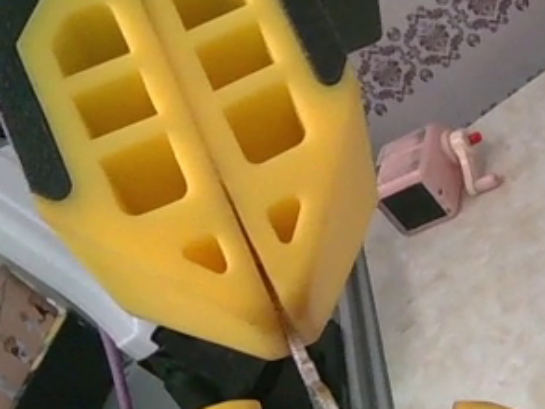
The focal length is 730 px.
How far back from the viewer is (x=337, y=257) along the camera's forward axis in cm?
11.0

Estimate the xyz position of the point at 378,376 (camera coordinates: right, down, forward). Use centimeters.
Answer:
(7.7, 12.3, 52.8)

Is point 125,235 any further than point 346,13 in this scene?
No

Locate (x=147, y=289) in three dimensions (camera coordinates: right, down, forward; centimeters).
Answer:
(-1.8, 1.2, 11.0)

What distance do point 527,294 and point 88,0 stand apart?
429mm

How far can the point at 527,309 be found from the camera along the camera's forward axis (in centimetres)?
47.1

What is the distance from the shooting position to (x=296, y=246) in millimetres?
103

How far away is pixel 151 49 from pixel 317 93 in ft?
0.08

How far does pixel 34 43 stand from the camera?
4.36 inches

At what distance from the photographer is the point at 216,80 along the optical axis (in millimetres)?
113

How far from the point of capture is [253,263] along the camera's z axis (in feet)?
0.34

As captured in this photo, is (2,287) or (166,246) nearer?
(166,246)

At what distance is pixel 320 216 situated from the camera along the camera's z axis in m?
0.10

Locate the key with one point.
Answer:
(309, 382)

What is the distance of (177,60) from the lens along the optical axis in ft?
0.36

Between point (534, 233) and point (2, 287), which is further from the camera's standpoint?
point (2, 287)

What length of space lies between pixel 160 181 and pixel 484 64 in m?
0.68
